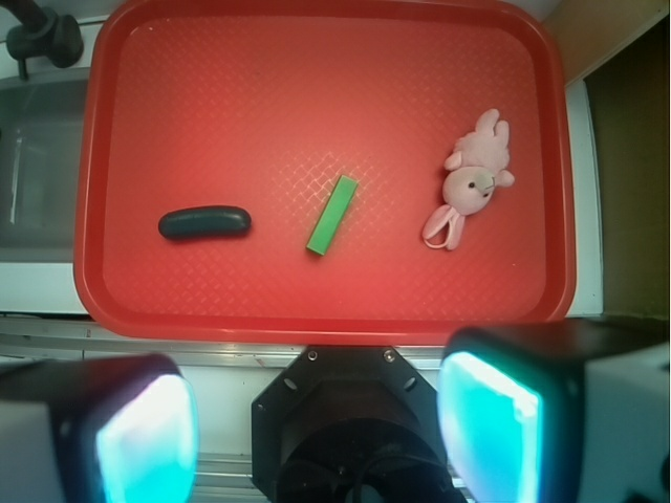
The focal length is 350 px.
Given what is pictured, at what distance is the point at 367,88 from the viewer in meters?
0.286

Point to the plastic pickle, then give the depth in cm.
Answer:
[203, 223], 25.8 cm

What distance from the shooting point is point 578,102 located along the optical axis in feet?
0.949

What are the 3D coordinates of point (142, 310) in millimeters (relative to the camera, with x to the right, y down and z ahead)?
(-143, 44, 274)

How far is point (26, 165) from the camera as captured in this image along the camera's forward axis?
0.281 metres

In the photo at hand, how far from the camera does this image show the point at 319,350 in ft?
0.869

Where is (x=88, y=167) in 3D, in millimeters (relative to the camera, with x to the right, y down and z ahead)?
(-185, -72, 267)

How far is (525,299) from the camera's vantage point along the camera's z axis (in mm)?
277

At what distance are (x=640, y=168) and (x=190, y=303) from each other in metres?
0.375

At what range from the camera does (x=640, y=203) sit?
25.3 centimetres

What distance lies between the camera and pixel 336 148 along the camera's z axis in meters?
0.283

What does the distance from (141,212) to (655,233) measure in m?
0.407

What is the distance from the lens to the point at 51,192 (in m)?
0.280

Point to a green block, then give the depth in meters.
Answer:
(331, 214), 0.255 meters

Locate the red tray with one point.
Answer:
[314, 322]

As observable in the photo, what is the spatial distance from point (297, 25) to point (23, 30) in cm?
23.4

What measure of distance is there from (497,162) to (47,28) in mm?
387
